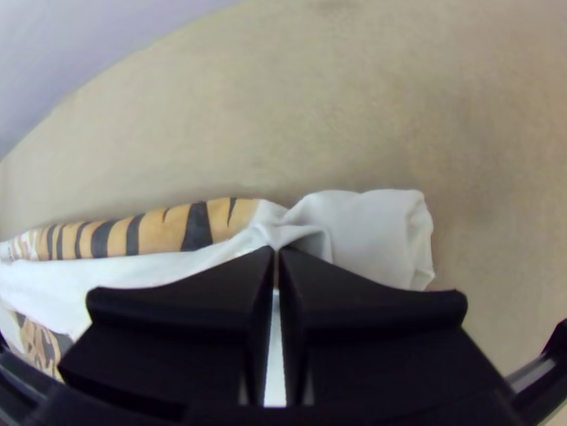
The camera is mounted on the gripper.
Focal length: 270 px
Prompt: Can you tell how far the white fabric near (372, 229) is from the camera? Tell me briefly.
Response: I'd estimate 0.116 metres.

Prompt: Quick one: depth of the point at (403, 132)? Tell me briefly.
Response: About 0.132 metres from the camera.

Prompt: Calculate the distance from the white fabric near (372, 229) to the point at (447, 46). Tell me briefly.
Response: 0.131 metres or so.

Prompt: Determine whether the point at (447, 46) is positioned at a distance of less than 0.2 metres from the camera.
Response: yes

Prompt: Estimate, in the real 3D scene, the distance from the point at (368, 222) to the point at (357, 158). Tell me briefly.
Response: Straight line: 0.040 metres.

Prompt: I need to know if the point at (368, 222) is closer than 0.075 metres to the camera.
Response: no

